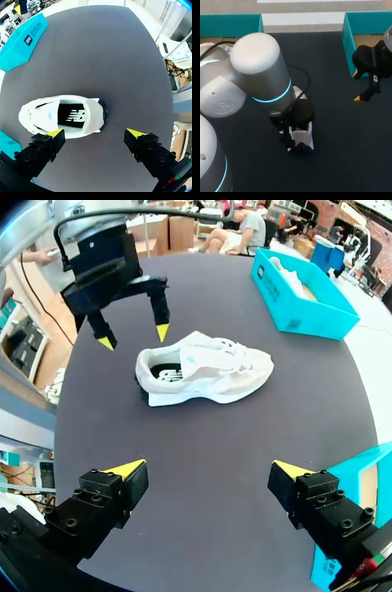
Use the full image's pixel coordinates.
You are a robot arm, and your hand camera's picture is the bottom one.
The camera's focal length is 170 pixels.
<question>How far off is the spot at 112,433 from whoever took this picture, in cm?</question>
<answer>About 34 centimeters from the camera.</answer>
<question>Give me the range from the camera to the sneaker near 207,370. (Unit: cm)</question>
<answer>About 29 centimeters.</answer>
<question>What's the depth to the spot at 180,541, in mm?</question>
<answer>The spot at 180,541 sits about 258 millimeters away.</answer>
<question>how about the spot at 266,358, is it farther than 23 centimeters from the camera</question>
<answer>Yes</answer>
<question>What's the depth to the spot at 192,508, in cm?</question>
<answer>29 centimeters.</answer>
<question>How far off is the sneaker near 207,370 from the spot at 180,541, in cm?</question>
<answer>About 34 centimeters.</answer>
